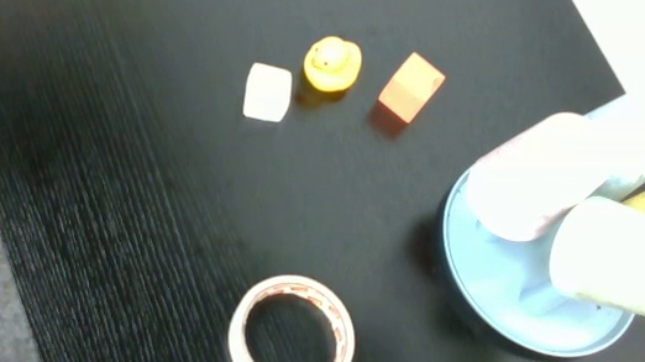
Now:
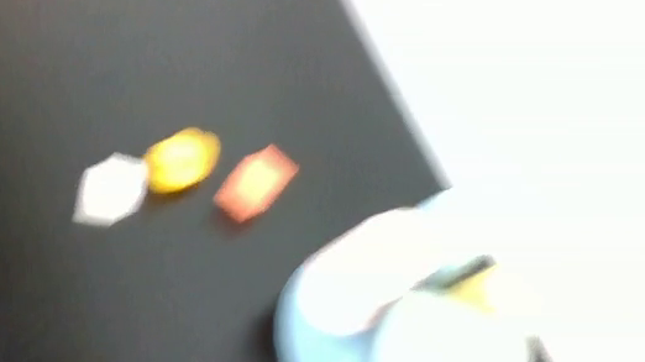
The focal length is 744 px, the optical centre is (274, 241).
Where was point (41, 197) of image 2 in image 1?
[209, 95]
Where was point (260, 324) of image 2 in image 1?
[419, 228]
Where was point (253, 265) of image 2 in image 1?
[414, 169]
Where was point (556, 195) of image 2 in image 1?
out of view
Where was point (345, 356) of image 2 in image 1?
[509, 265]
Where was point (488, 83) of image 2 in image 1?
out of view
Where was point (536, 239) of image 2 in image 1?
out of view
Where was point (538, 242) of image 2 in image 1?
out of view
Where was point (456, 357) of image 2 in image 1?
[636, 265]
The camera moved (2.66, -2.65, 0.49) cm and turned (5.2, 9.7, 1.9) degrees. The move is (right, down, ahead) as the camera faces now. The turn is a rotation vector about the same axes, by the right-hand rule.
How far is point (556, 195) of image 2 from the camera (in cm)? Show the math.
In image 1: out of view, so can't triangulate
Depth ≈ 78.0 cm
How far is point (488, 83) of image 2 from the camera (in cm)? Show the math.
In image 1: out of view, so can't triangulate
Depth ≈ 83.1 cm
